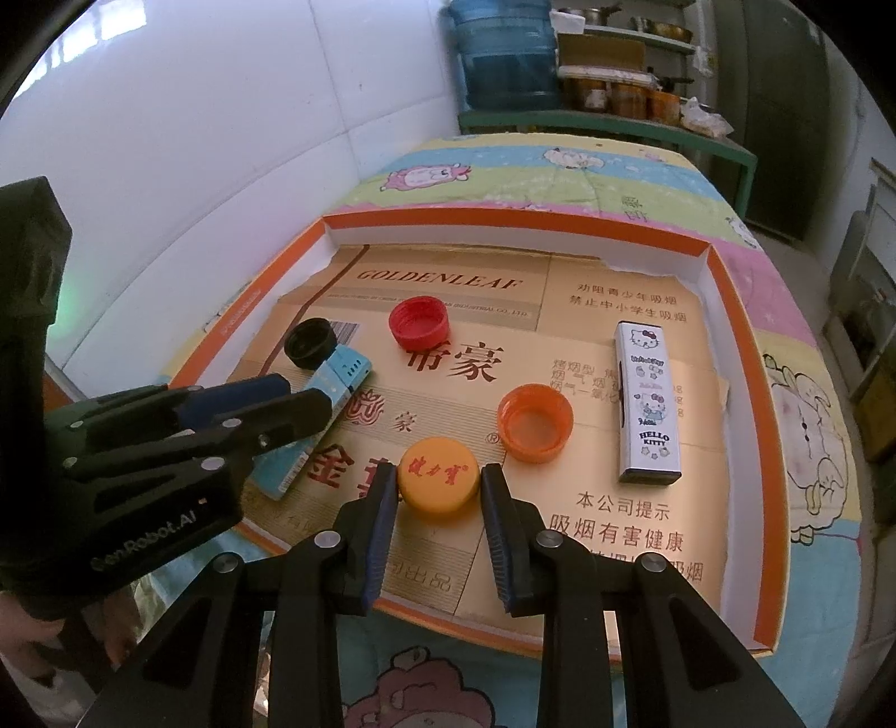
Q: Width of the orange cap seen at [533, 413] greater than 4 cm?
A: no
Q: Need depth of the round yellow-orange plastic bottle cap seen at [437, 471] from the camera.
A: about 11.8 cm
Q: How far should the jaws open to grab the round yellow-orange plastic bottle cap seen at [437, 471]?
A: about 2.9 cm
